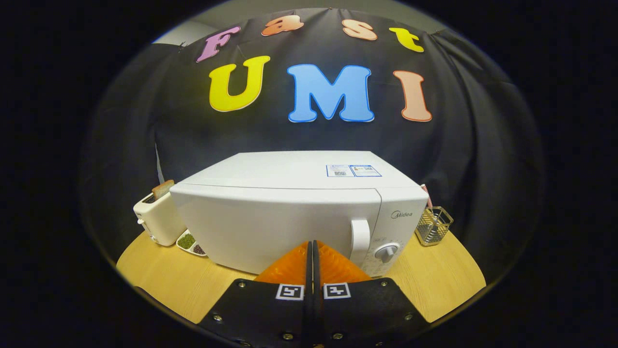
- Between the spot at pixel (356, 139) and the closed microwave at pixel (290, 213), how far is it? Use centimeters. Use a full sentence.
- The direct distance between the closed microwave at pixel (290, 213) and the spot at pixel (356, 139) works out to 52.8 cm.
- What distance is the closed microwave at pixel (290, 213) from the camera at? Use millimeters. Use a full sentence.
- From the viewpoint of this photo, the closed microwave at pixel (290, 213) is 171 mm away.
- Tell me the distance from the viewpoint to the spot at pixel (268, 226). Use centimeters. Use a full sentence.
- The spot at pixel (268, 226) is at a depth of 18.3 cm.
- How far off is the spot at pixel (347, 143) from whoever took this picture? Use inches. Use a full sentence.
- The camera sees the spot at pixel (347, 143) at a depth of 24.2 in.
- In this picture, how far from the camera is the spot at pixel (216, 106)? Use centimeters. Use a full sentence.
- From where the picture was taken, the spot at pixel (216, 106) is about 58.1 cm away.
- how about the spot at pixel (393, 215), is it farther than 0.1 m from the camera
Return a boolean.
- True
